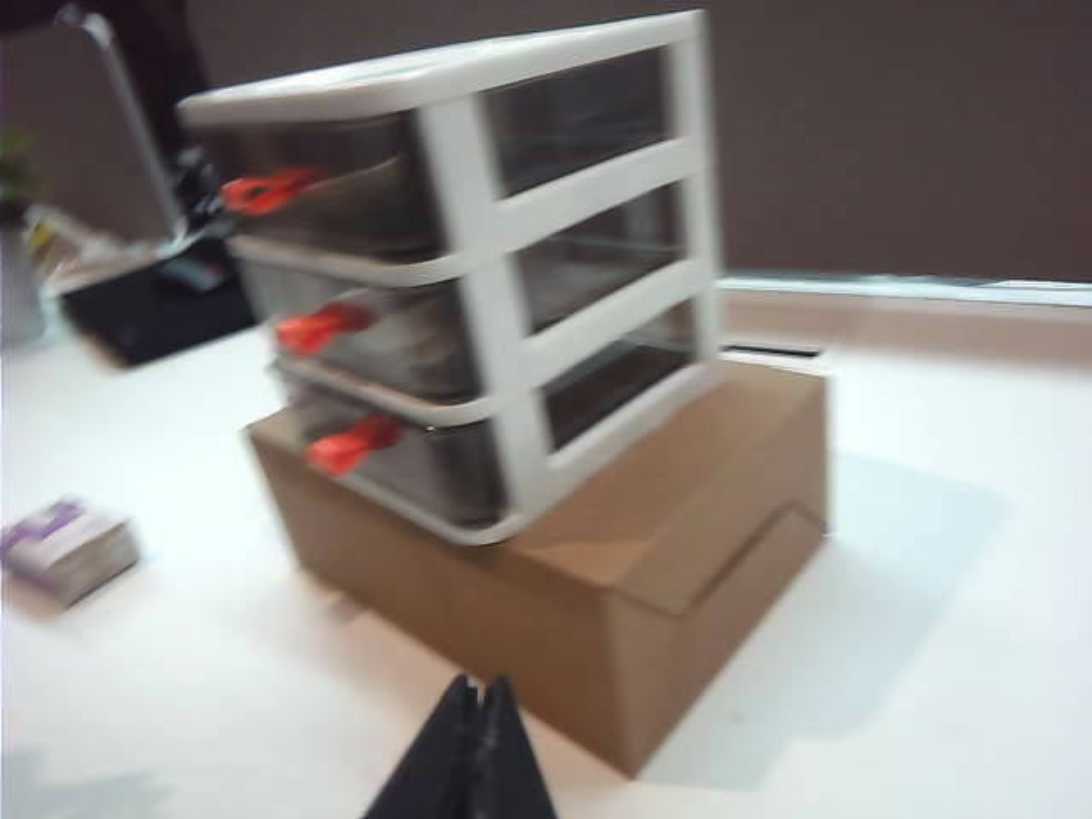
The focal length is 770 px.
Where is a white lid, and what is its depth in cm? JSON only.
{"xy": [381, 86], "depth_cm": 21.4}
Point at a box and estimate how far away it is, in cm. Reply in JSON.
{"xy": [620, 601], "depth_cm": 25.9}
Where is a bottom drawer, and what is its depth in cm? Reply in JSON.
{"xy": [441, 468], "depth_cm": 27.8}
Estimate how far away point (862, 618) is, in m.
0.347
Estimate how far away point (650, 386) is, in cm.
33.4
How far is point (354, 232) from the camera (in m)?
0.254
